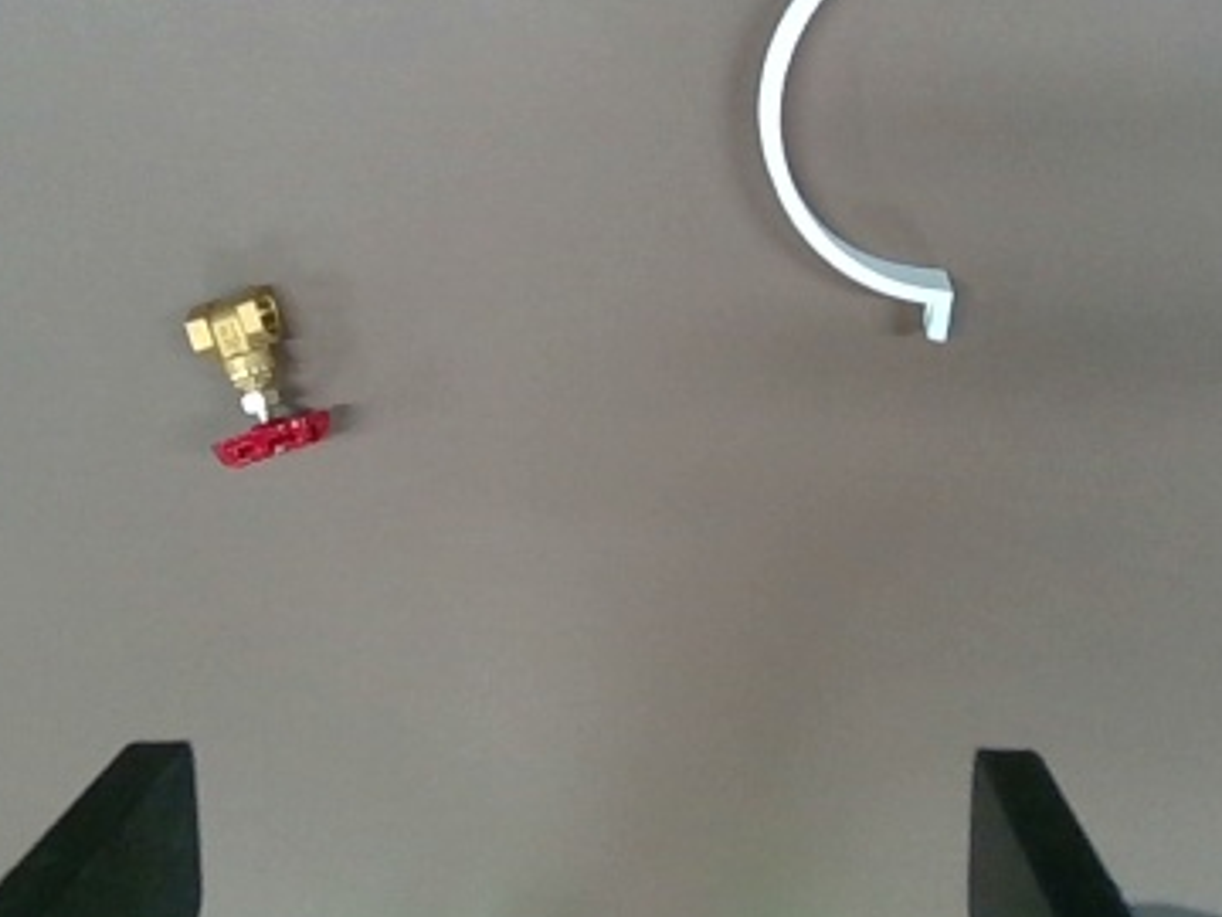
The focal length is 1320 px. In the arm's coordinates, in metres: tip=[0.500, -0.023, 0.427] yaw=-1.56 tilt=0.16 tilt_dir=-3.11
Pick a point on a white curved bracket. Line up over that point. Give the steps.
White curved bracket: pixel (908, 283)
Going straight down, the gripper lands at: (638, 223)
Error right in the picture ≈ 0.117 m
Error up in the picture ≈ -0.025 m
Picture right, in the arm's axes = (cos(yaw), sin(yaw)) = (cos(-1.56), sin(-1.56)) = (0.011, -1.000)
Picture up, in the arm's axes = (-sin(yaw), cos(yaw)) = (1.000, 0.011)
Move = error right × picture right + error up × picture up = 0.117 × (0.011, -1.000) + (-0.025) × (1.000, 0.011) = (-0.024, -0.117) m
Goal = tip + move = (0.500, -0.023) + (-0.024, -0.117) = (0.476, -0.140) m
Length of the move = √((-0.024)² + (-0.117)²) = 0.119 m
Already lined up (within 0.02 m)? 0.119 ≥ 0.02, so no
